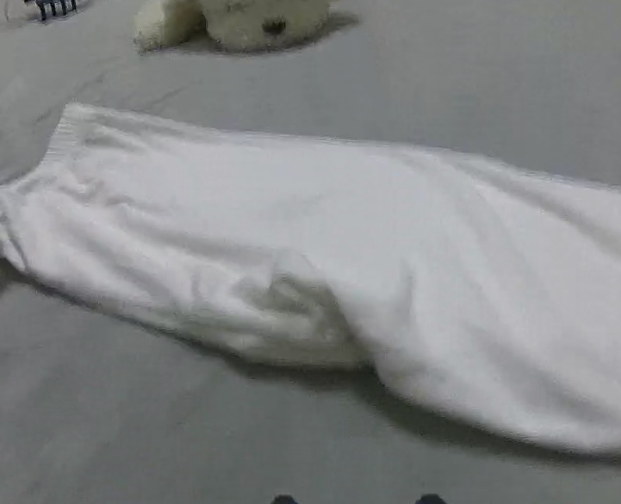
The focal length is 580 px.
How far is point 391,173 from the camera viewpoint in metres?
0.299

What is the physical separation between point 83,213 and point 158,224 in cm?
5.9

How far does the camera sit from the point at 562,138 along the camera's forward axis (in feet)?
1.084

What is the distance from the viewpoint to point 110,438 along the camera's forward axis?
18.7 cm

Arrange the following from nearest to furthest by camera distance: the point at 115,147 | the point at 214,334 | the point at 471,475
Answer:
1. the point at 471,475
2. the point at 214,334
3. the point at 115,147

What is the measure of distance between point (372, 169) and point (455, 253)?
0.277 feet

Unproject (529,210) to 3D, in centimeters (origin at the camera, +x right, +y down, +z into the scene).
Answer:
(10.3, -2.3, 26.1)

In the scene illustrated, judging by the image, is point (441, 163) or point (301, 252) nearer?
point (301, 252)

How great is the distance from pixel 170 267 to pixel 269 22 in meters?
0.358

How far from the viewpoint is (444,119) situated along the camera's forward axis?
0.360 m

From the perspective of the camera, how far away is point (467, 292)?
21.8cm

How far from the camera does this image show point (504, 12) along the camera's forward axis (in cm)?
59.7

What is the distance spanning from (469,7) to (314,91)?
31.2 centimetres

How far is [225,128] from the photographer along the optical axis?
386 mm

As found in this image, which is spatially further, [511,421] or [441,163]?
[441,163]

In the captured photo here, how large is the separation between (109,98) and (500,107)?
1.085 feet

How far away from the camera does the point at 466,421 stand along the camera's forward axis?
17.4 cm

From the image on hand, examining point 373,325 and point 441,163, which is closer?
point 373,325

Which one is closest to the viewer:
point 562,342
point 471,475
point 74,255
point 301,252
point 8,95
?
point 471,475

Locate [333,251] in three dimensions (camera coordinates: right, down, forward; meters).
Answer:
(0.010, 0.000, 0.250)

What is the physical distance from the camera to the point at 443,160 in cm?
30.5

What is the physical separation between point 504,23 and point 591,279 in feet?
1.429

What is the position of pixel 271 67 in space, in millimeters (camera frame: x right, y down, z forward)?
(-35, -161, 483)
